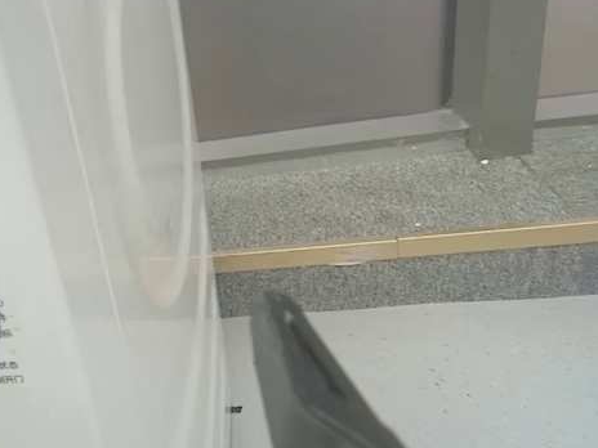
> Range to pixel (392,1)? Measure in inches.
43.9 inches
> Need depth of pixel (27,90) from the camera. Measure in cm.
18.2 centimeters
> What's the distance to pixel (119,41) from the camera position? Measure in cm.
30.7 centimeters
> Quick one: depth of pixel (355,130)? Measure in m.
1.198 meters
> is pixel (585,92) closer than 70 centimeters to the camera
no
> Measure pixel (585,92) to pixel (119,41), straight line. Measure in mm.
1076 millimeters
